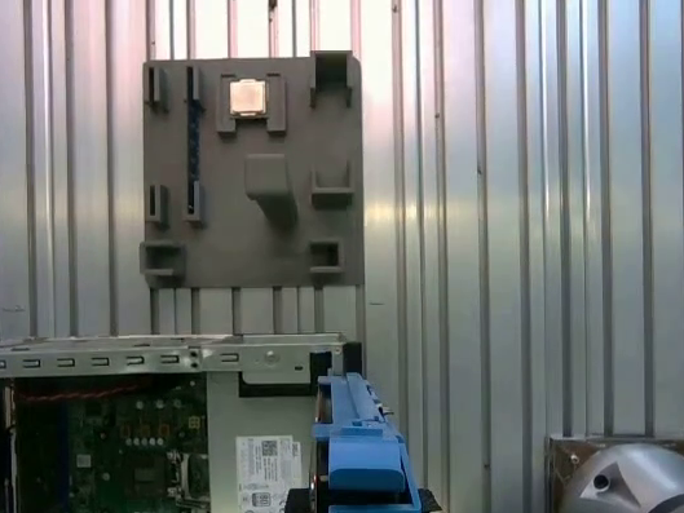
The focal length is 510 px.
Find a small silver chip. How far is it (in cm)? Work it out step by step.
Position in the image: (246, 92)
Endpoints: (248, 79), (248, 115)
Size in pixels = 115 - 79 = 36 px
True size ≈ 3.4 cm
Depth = focal length × true size / size in pixels = 510 × 3.4 / 36 = 48.2 cm
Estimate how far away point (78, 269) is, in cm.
49.6
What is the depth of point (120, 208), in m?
0.495
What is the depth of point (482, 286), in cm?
49.5
